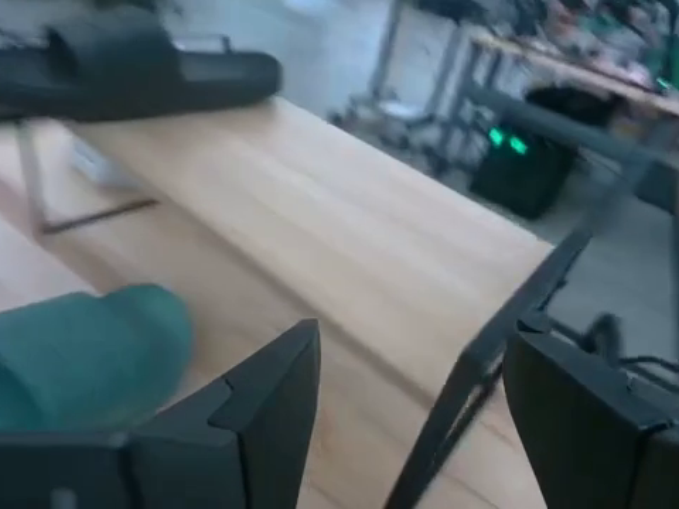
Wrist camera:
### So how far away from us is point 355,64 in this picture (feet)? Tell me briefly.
Roughly 12.1 feet.

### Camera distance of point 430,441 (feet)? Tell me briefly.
0.7 feet, roughly.

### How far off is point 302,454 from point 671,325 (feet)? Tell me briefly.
Just about 8.4 feet.

